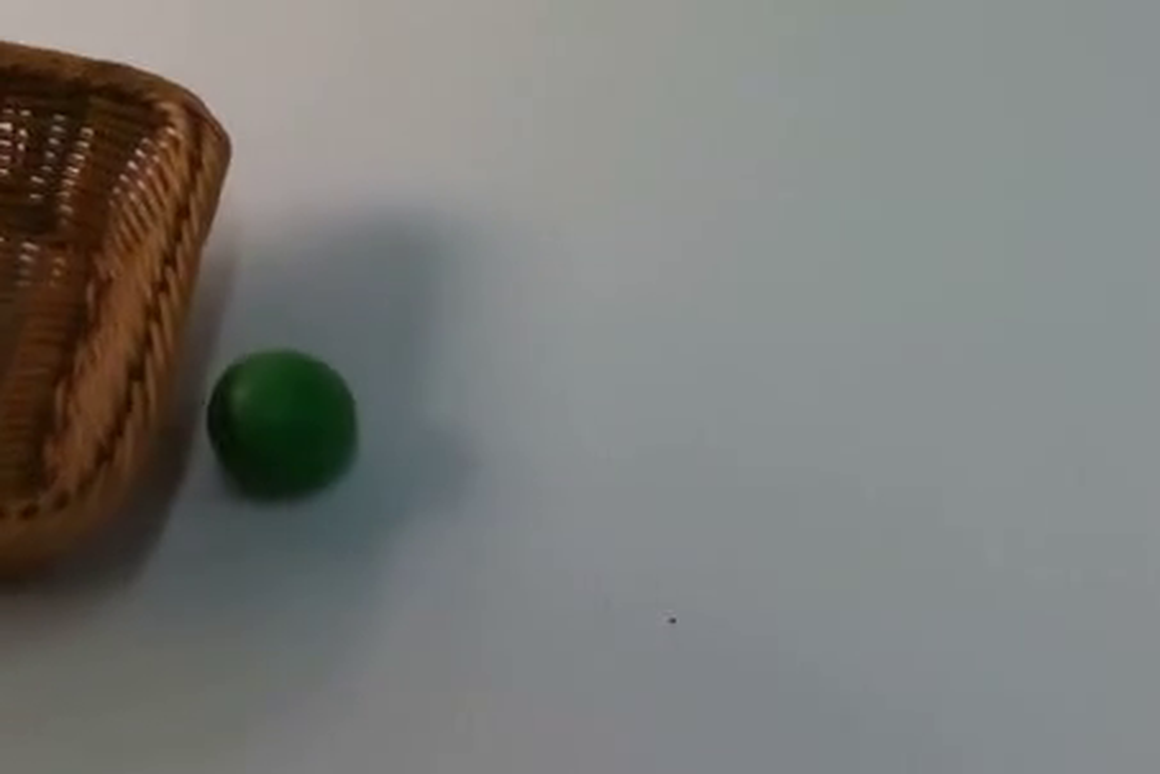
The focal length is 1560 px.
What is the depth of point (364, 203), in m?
0.594
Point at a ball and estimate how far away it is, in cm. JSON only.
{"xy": [280, 424], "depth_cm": 47.9}
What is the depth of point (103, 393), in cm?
47.0
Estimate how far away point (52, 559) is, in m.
0.481
